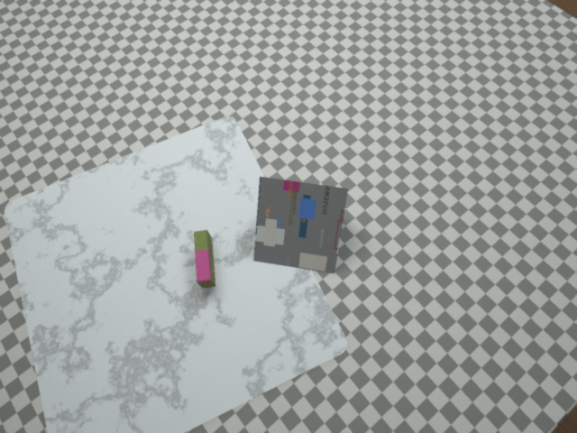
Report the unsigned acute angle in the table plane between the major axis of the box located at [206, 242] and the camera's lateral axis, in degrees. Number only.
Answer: 82
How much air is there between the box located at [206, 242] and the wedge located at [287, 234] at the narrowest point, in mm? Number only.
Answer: 44
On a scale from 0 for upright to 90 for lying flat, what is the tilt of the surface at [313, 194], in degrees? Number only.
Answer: 45
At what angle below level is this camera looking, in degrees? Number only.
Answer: 66
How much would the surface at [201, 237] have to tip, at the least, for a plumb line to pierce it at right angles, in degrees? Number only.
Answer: 0
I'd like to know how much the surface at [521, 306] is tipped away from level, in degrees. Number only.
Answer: 0
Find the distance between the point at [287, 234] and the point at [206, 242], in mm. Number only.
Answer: 88
